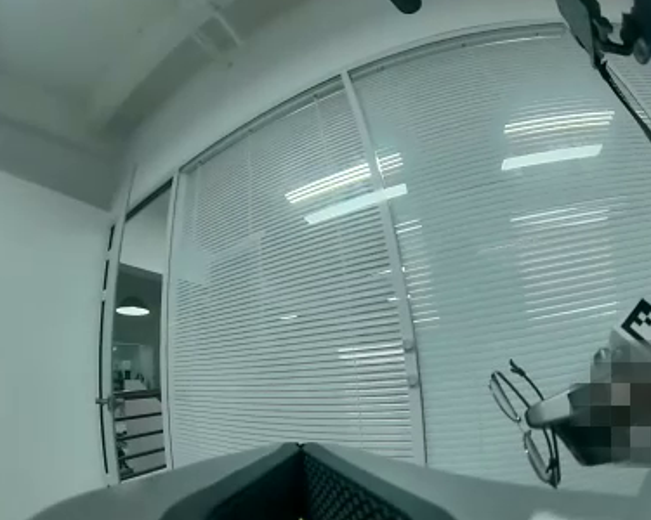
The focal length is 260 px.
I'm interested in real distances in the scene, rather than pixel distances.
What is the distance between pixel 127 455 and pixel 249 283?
2156mm

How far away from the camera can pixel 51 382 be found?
1.069 metres

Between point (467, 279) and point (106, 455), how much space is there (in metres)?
2.509

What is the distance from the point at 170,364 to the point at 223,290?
49.0cm

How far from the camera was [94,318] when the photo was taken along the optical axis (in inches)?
60.16

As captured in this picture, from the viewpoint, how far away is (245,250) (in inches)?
43.44

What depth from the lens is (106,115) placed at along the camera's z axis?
6.100 feet

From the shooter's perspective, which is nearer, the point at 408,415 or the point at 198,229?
the point at 408,415

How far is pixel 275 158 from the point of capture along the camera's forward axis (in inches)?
47.03

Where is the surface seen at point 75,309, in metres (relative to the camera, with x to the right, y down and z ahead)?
(-1.850, 0.302, 1.410)

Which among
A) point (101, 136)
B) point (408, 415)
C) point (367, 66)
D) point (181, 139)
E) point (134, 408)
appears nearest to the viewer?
point (408, 415)

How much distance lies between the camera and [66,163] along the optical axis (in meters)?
1.657

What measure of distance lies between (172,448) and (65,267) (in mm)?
1597

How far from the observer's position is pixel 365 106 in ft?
3.483

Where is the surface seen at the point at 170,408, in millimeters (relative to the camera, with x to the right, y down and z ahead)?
(-745, 712, 1002)

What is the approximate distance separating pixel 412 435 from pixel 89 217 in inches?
103.45

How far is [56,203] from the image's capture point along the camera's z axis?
1456mm

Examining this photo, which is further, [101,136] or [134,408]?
[101,136]

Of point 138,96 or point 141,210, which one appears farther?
point 138,96

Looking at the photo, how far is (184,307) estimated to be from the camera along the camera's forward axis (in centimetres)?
116.0

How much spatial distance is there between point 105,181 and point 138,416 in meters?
2.302

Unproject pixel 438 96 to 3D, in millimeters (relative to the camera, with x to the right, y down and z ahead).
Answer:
(443, -640, 942)

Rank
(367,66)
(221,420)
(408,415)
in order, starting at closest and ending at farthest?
(408,415), (221,420), (367,66)
